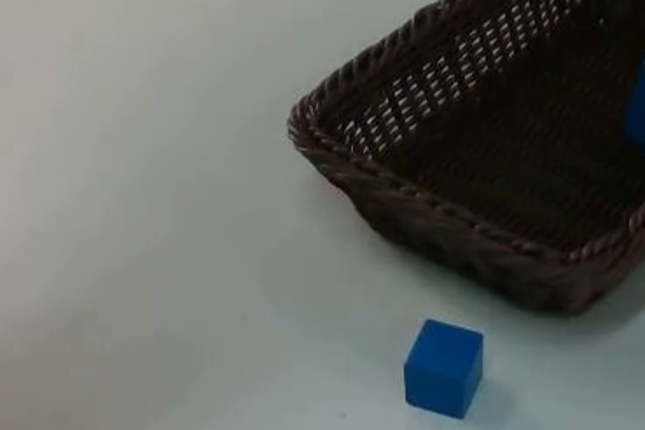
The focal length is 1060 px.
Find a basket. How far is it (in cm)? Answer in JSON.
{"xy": [472, 137], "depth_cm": 59.8}
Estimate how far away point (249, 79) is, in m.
0.662
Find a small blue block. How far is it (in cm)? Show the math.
Position in the image: (444, 359)
Edges: (431, 409), (455, 326)
Span in pixels = √((455 - 431)² + (409 - 326)²) = 86 px
Real span ≈ 3.8 cm
Distance = focal length × real span / span in pixels = 1060 × 3.8 / 86 = 46.8 cm
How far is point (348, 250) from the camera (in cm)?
55.6
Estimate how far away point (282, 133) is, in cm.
62.4
